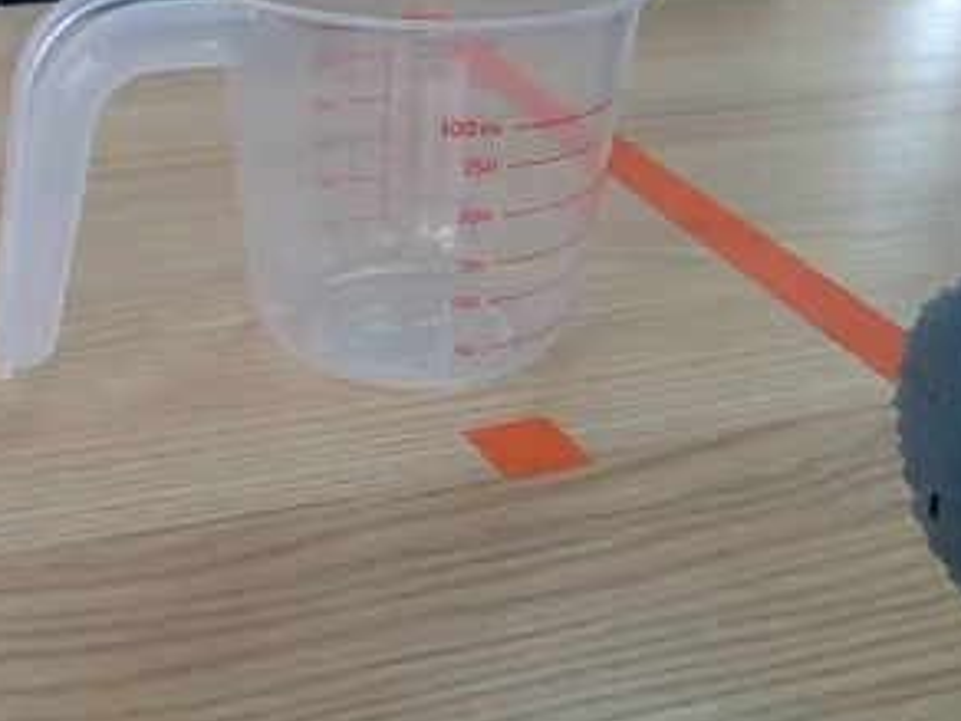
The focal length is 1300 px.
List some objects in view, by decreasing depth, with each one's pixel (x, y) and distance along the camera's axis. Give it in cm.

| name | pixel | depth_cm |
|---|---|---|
| orange tape | [834, 311] | 32.9 |
| orange tape | [538, 446] | 27.3 |

